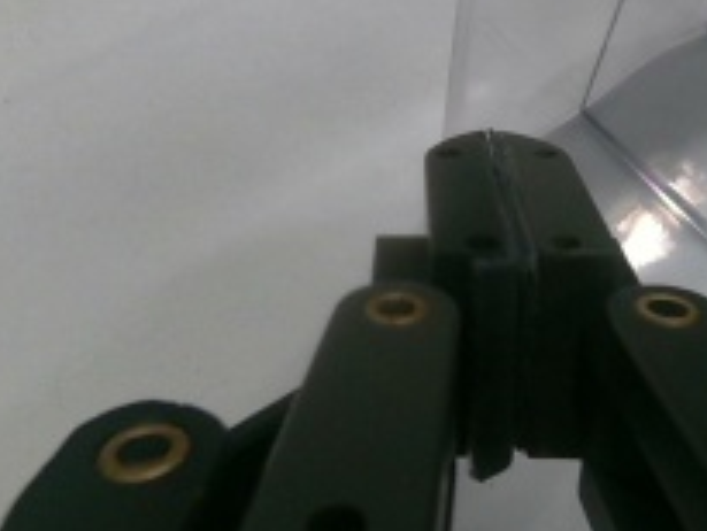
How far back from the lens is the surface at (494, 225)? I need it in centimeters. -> approximately 9.3 centimeters
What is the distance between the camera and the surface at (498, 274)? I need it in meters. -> approximately 0.085 meters
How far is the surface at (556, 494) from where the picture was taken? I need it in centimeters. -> approximately 11.7 centimeters
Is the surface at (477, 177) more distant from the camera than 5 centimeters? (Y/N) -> Y
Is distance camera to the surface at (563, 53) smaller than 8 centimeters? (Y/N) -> N
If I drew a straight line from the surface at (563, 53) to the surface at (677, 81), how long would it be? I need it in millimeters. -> approximately 26 millimeters
